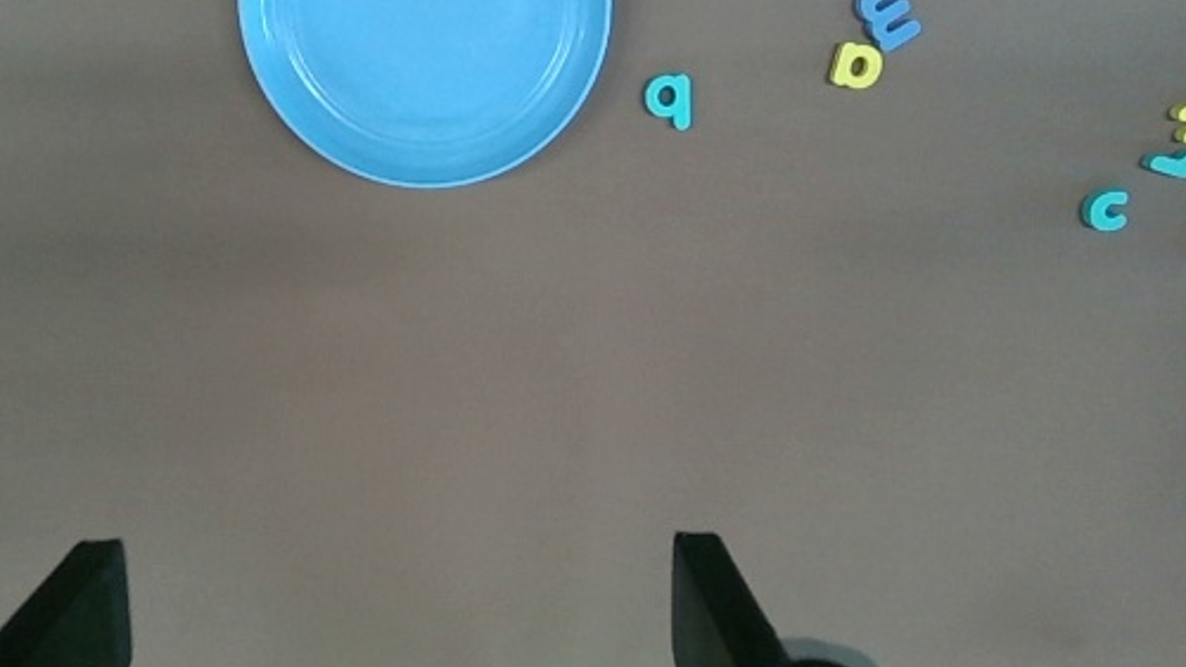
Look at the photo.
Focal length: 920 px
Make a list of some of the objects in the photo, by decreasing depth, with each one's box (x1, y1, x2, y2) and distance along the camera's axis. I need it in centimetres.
1. blue plastic letter: [1079, 190, 1129, 233], 53.7 cm
2. blue plastic letter: [645, 74, 693, 131], 52.4 cm
3. yellow plastic letter: [828, 43, 885, 90], 51.9 cm

